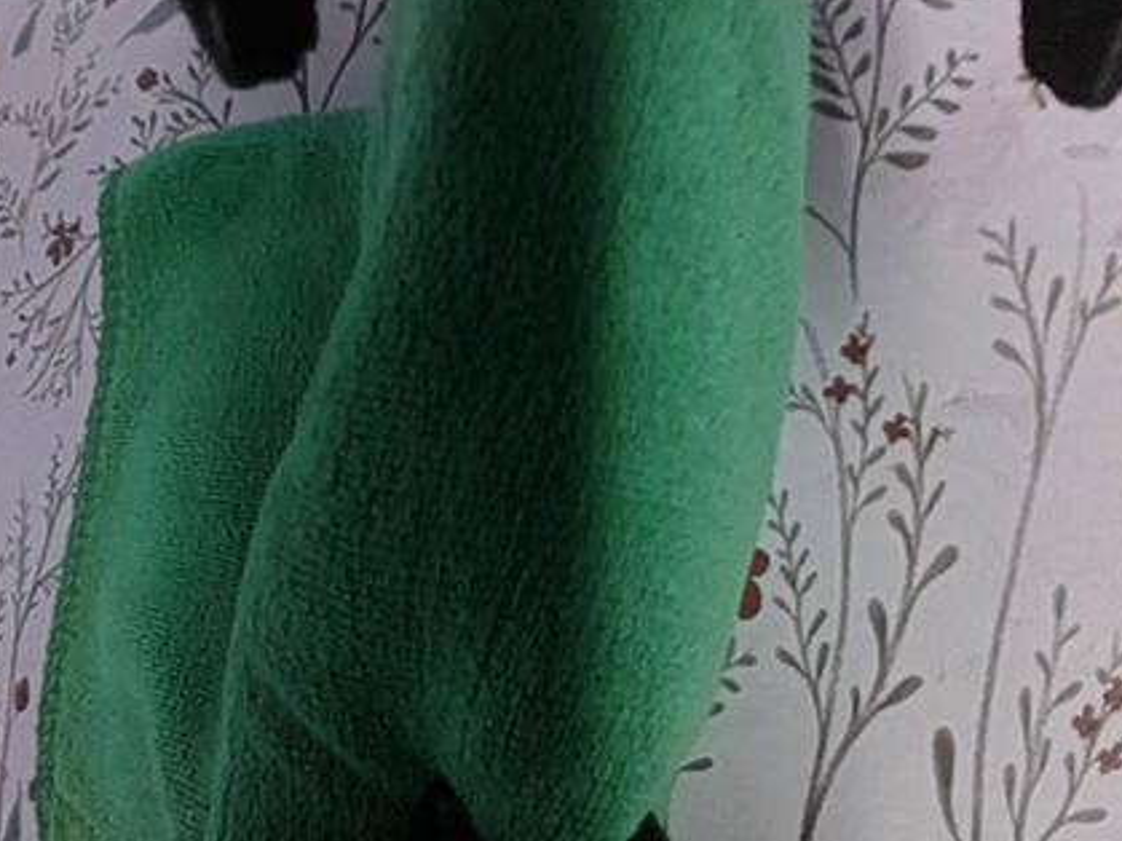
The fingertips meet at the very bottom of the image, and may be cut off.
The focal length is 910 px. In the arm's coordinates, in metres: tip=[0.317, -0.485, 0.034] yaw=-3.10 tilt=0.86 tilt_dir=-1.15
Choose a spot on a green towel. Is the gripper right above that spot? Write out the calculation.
Green towel: at (443, 370)
Where the gripper would land: (536, 818)
Gap right in the image ~ 0.001 m
Gap up in the image ~ 0.046 m
Image right, in the arm's axes = (cos(yaw), sin(yaw)) = (cos(-3.10), sin(-3.10)) = (-0.999, -0.042)
Image up, in the arm's axes = (-sin(yaw), cos(yaw)) = (0.042, -0.999)
Move = gap right * image right + gap up * image up = 0.001 * (-0.999, -0.042) + 0.046 * (0.042, -0.999) = (0.001, -0.046) m
New position = tip + move = (0.317, -0.485) + (0.001, -0.046) = (0.318, -0.531) m
Length of the move = sqrt(0.001**2 + (-0.046)**2) = 0.046 m
Lined up (within 0.02 m)? 0.046 >= 0.02, so no
